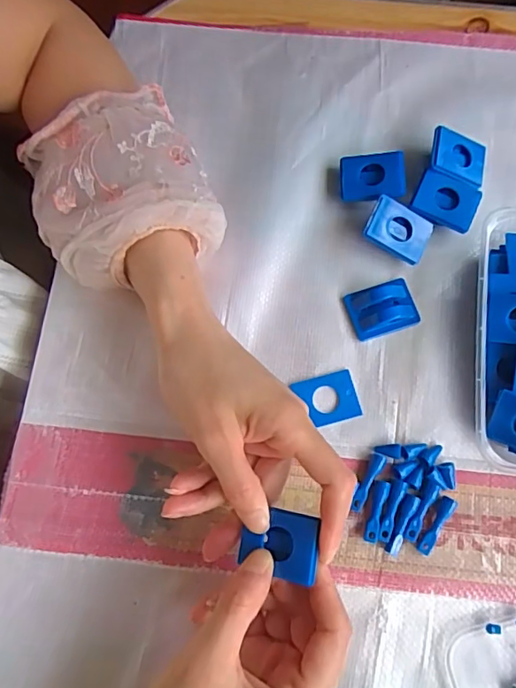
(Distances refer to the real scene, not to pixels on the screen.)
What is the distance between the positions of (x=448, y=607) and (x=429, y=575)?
0.070ft

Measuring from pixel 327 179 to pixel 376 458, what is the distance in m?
0.201

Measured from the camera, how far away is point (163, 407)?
34.1 cm

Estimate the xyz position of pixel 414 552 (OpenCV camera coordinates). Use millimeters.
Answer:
(96, 128, 318)

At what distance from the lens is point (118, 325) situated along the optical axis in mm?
352

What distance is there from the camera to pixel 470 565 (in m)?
0.316

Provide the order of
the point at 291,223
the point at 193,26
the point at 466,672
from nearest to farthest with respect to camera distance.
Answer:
the point at 466,672, the point at 291,223, the point at 193,26

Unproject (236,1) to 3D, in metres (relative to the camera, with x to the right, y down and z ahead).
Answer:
(-0.017, -0.281, 0.416)

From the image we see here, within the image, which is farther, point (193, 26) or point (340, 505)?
point (193, 26)

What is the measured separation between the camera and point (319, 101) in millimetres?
389

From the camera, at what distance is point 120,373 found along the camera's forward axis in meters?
0.345

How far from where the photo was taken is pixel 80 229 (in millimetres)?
291

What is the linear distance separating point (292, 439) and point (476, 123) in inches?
11.44

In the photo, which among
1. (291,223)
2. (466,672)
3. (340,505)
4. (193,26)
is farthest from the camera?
(193,26)

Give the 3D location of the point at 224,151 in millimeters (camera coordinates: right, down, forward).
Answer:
(-25, -145, 384)

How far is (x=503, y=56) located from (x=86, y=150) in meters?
0.331

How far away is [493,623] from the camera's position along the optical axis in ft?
1.004

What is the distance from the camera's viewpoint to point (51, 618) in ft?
1.019

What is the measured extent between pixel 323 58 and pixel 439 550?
0.364m

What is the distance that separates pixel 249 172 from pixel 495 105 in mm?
196

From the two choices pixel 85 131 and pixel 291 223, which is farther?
pixel 291 223

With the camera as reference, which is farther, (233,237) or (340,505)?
(233,237)

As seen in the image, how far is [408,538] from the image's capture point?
0.313 metres
